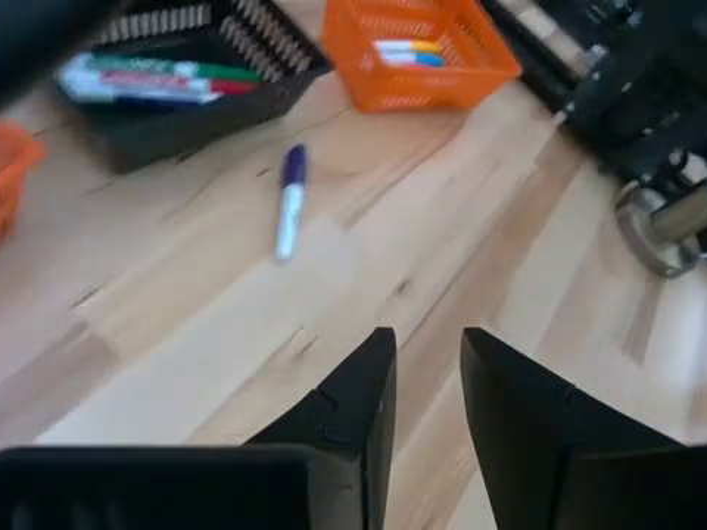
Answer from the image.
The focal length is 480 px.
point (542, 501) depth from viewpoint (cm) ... 6.3
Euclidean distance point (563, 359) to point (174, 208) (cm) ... 28.2
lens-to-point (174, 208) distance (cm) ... 28.0
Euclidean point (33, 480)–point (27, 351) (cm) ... 21.8
